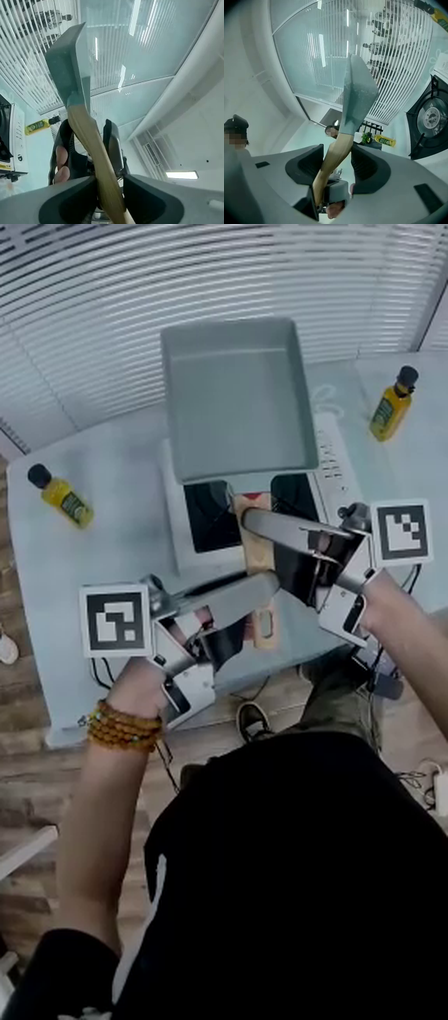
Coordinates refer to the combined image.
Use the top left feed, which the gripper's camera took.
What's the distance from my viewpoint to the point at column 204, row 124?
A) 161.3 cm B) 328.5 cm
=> A)
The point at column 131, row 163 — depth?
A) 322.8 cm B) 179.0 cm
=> A)
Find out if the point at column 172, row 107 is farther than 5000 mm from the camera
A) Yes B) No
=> B)
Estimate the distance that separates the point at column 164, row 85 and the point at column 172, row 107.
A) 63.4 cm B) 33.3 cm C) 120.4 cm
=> C)
